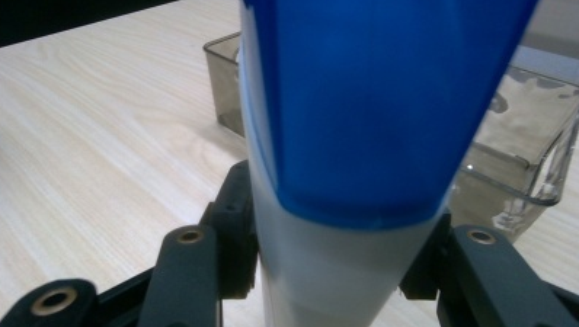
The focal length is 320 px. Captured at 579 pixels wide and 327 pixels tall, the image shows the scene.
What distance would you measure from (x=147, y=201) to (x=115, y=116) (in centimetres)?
13.0

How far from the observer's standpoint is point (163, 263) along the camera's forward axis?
60 mm

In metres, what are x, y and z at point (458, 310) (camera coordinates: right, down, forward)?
(0.036, 0.032, 0.068)

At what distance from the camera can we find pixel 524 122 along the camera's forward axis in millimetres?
278

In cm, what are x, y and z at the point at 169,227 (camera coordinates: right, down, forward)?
(-8.6, 4.6, 22.5)

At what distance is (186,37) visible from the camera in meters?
0.471

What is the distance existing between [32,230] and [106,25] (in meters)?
0.401

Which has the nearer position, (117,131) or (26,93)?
(117,131)

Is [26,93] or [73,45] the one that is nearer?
[26,93]

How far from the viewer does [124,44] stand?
44.8cm

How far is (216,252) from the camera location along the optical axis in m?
0.065

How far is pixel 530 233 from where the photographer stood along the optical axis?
0.230 meters

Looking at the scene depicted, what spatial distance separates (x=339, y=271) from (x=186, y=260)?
31mm

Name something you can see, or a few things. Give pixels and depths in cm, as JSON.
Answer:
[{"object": "bin", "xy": [531, 153], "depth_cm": 28.2}, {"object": "bottle", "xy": [342, 167], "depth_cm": 5.2}]

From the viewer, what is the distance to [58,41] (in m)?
0.449

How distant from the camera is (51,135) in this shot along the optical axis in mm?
296

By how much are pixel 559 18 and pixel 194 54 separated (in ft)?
5.116

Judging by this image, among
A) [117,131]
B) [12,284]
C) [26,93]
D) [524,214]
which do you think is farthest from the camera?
[26,93]
